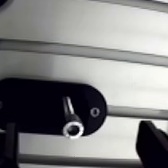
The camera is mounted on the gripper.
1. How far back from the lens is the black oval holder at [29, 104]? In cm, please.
24.8
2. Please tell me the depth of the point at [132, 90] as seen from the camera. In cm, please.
27.8
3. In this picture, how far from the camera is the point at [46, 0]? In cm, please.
25.4
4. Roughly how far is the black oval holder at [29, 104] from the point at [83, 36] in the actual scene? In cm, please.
7.5
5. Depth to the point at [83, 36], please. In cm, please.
26.3
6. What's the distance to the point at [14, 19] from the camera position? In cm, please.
25.1
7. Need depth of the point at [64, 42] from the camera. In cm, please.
26.1
